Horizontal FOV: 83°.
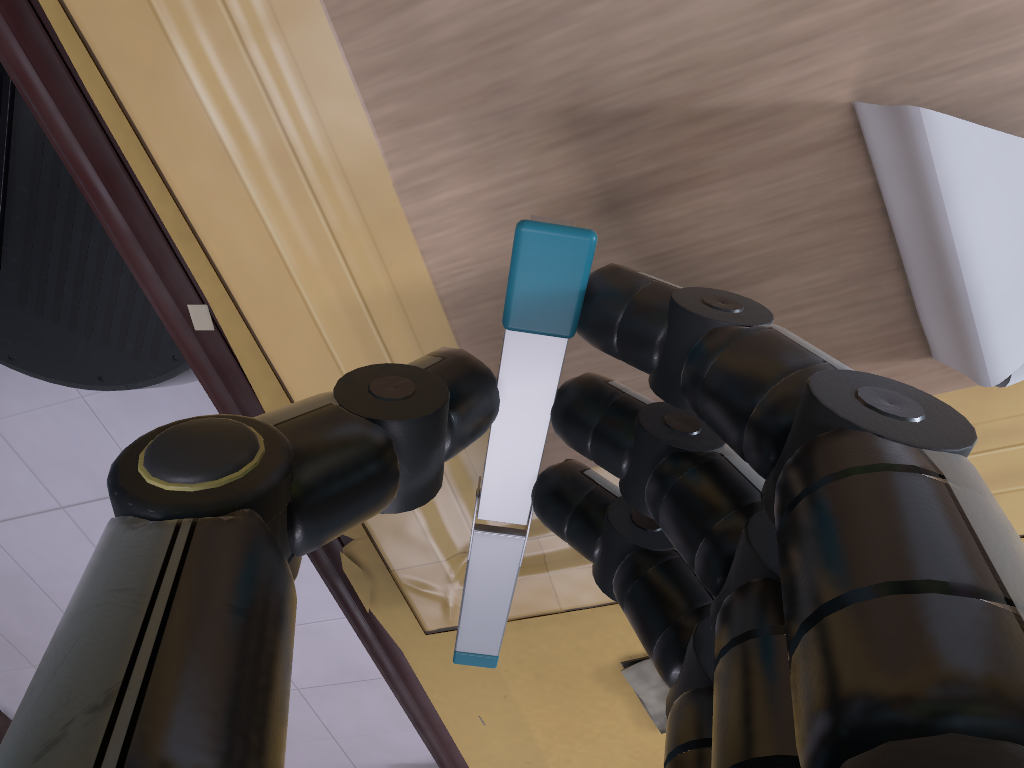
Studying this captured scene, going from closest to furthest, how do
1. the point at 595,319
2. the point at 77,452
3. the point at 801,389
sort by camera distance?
the point at 801,389 < the point at 595,319 < the point at 77,452

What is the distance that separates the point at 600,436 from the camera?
142 millimetres

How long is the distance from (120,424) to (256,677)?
142.9 centimetres

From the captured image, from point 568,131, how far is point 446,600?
222 millimetres

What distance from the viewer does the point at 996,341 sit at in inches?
6.96

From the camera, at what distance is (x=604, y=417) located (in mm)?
143

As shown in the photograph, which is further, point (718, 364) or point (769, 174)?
point (769, 174)

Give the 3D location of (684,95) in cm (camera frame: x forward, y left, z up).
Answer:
(18.2, -5.4, 9.0)

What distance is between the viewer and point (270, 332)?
22.6 centimetres

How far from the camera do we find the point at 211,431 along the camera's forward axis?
0.330 ft

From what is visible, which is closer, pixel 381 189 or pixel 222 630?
pixel 222 630

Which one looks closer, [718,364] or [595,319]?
[718,364]

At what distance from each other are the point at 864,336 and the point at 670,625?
0.486 feet

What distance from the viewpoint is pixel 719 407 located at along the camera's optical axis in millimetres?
106

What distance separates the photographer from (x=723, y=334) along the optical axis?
0.111m

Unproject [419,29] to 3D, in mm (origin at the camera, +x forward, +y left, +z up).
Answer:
(178, 28, 109)

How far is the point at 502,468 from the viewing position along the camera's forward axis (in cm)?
16.8

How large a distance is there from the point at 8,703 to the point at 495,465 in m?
2.472

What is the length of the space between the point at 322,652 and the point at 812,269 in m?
1.692

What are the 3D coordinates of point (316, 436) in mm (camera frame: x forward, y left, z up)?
(111, 37, -10)

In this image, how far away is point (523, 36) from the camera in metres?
0.177

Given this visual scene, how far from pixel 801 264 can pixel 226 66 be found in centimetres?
20.3

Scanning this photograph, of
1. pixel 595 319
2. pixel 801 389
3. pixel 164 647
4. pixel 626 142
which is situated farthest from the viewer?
pixel 626 142
